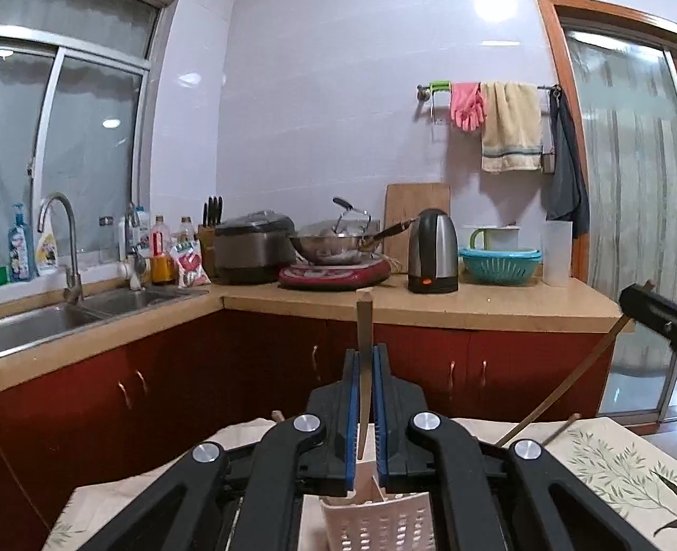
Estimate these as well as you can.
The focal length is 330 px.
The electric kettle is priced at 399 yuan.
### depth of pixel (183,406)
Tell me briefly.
Around 79.8 cm.

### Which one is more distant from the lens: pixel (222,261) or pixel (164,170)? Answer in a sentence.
Pixel (164,170) lies farther out.

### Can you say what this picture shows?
A kitchen with dark red cabinets, a sink, a rice cooker, a wok and a kettle on the counter, seen from behind a black two-fingered gripper above a cloth-covered table.

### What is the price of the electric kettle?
The electric kettle is priced at 399 yuan.

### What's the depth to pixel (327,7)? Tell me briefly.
125.8 cm or so.

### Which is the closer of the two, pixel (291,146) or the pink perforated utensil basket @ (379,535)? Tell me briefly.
The pink perforated utensil basket @ (379,535), it seems.

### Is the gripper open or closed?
Nearly closed, around a thin stick

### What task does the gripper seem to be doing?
It seems to be putting a thin wooden stick into a perforated holder or taking it out.

